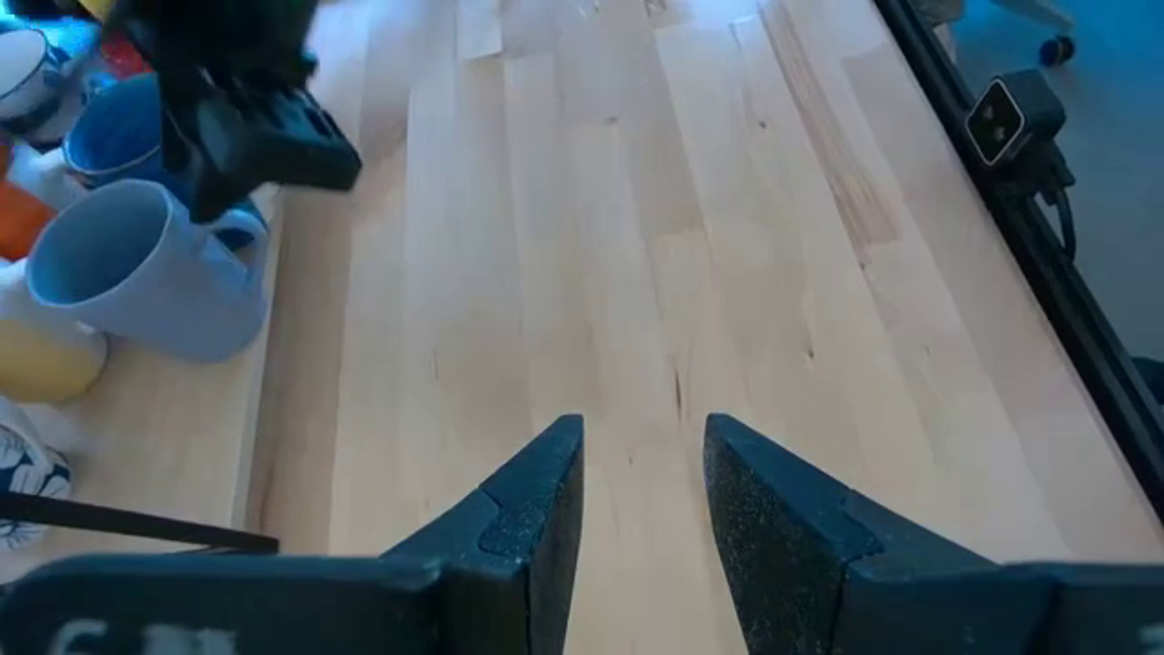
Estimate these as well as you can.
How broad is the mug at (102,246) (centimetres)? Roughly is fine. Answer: Somewhere near 8 centimetres.
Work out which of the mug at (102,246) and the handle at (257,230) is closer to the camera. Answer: The mug, by the look of it.
